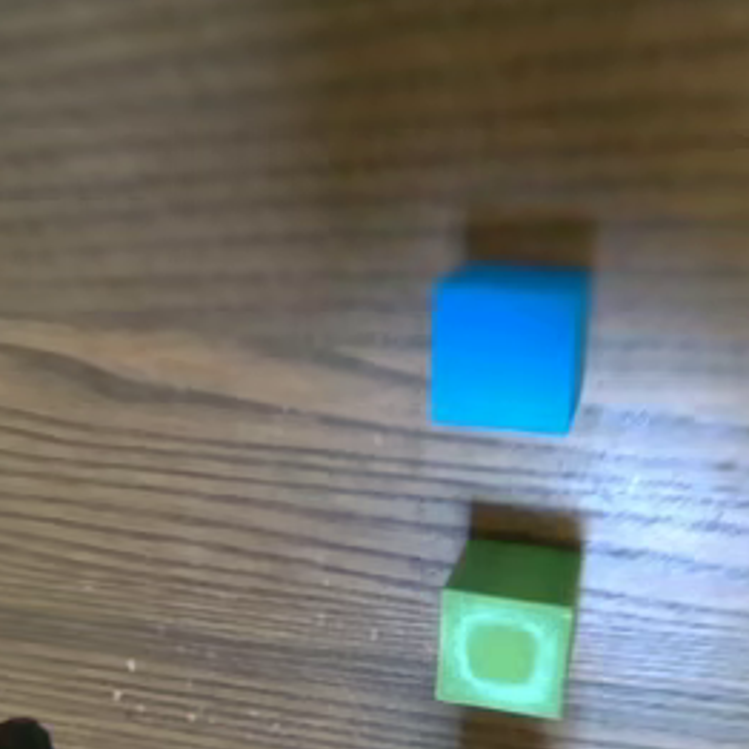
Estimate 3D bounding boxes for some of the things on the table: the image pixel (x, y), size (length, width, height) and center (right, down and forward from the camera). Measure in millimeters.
blue cube: [510, 338]; [29, 27, 28]; [28, -7, 182] mm
green cube: [507, 610]; [27, 26, 28]; [29, 51, 194] mm

